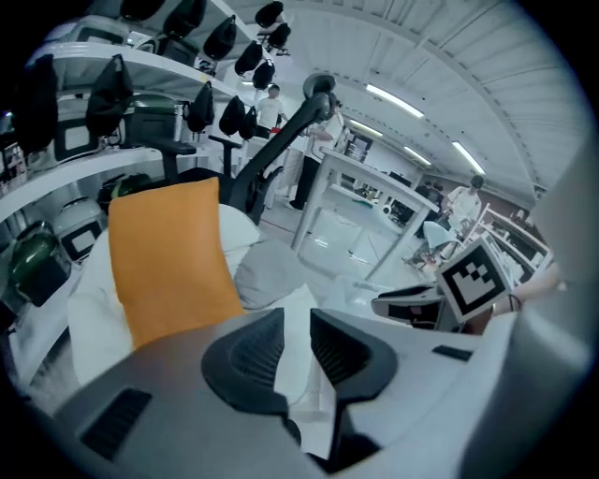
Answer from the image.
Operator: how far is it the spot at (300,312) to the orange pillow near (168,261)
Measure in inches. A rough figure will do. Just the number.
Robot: 18
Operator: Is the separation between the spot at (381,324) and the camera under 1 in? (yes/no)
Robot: No
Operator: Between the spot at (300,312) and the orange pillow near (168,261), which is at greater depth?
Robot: spot at (300,312)
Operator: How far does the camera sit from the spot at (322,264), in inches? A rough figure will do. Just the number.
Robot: 47
